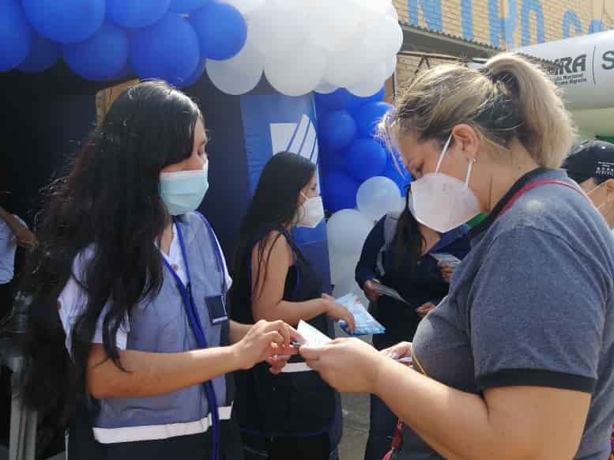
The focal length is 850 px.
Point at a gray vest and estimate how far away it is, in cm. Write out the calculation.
Pixel: (172, 337)
Edges: (147, 439), (202, 217)
Size in the image = √((202 − 147)² + (439 − 217)²) = 229 px
True size ≈ 45.2 cm
Depth = focal length × true size ÷ size in the image = 850 × 45.2 ÷ 229 = 167.8 cm
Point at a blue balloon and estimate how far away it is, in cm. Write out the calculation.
Pixel: (165, 50)
Edges: (129, 58), (197, 42)
Size in the image = √((197 − 129)² + (58 − 42)²) = 70 px
True size ≈ 20.9 cm
Depth = focal length × true size ÷ size in the image = 850 × 20.9 ÷ 70 = 253.8 cm
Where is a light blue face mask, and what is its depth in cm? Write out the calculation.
Pixel: (183, 190)
Edges: (164, 203), (208, 171)
Size in the image = √((208 − 164)² + (203 − 171)²) = 54 px
True size ≈ 11.4 cm
Depth = focal length × true size ÷ size in the image = 850 × 11.4 ÷ 54 = 179.4 cm
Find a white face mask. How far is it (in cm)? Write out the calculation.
Pixel: (443, 198)
Edges: (445, 231), (448, 137)
Size in the image = √((448 − 445)² + (231 − 137)²) = 94 px
True size ≈ 17.2 cm
Depth = focal length × true size ÷ size in the image = 850 × 17.2 ÷ 94 = 155.5 cm
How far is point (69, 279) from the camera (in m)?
1.617
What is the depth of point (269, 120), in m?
3.068
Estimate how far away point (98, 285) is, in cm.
161.4
